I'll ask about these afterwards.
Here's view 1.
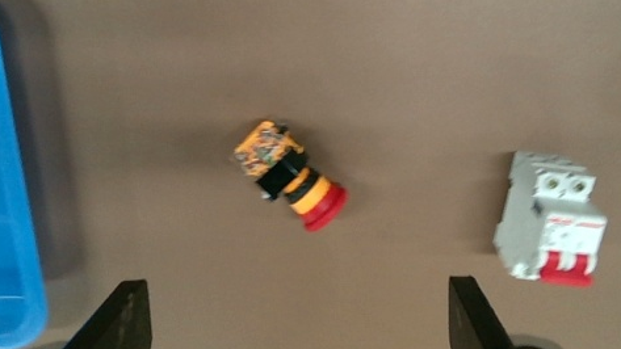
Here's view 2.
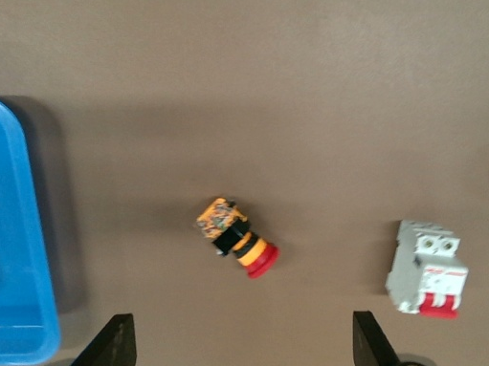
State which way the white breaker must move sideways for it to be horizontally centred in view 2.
left
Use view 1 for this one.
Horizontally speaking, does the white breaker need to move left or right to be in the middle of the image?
left
